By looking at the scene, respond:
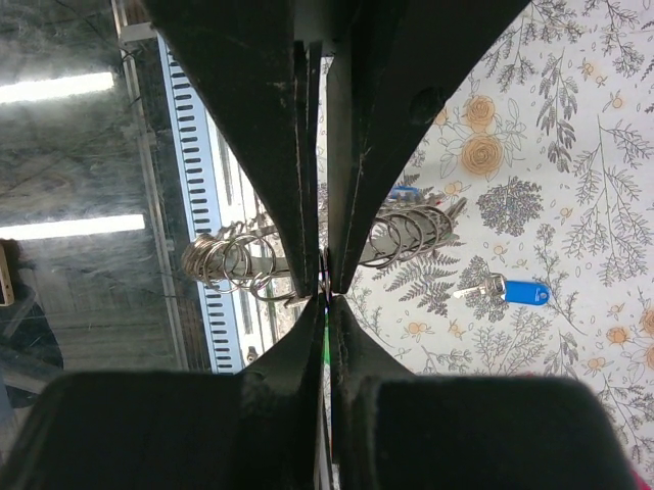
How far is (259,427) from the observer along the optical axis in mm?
34

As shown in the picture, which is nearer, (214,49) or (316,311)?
(214,49)

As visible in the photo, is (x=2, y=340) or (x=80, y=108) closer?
(x=80, y=108)

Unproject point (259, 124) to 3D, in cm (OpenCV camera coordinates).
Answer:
(-1.4, -2.4, 7.7)

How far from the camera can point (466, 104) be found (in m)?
0.38

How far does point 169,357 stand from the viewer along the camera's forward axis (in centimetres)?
49.3

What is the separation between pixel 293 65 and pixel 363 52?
17mm

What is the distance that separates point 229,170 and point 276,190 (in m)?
0.35

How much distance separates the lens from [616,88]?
0.36m

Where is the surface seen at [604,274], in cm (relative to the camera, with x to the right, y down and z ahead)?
(27.8, 2.5, 40.2)

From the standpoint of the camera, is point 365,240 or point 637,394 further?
point 637,394

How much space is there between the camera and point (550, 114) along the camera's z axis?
375 mm

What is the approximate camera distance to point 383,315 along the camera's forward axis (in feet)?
1.45

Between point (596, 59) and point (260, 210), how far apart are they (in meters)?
0.35

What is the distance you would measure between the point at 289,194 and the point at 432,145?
332 millimetres

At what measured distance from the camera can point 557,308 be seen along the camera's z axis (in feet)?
1.37

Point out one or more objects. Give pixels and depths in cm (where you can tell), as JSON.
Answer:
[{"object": "blue-headed key", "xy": [521, 294], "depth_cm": 41.1}, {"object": "rings", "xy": [409, 232]}]

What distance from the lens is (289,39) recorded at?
0.06 meters
